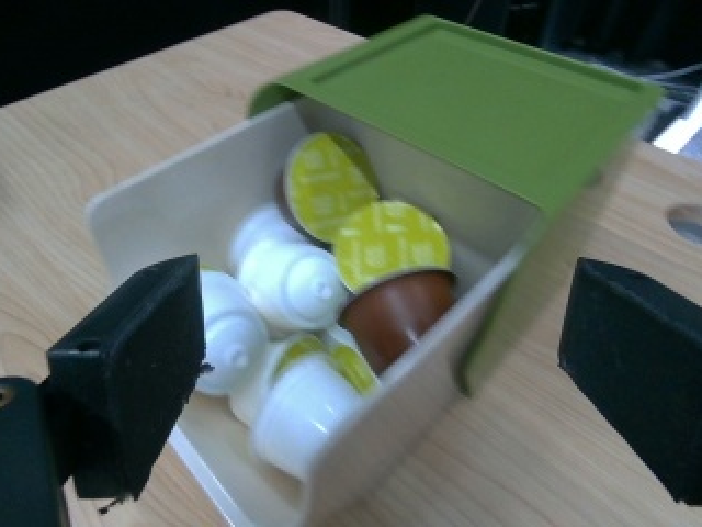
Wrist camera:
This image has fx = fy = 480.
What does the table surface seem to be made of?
Wood or wood-look laminate

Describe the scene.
An open, pale box with a green cover sits on a light wood-grain table, holding several white and brown capsules with yellow-green tops. Two black gripper fingers show at the left and right edges. The image is a little blurry, and the background is dark.

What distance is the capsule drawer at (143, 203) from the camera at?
0.206 m.

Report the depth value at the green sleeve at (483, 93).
0.224 m.

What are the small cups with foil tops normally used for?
They look like beverage capsules, which are normally used to brew a single drink such as coffee in a machine.

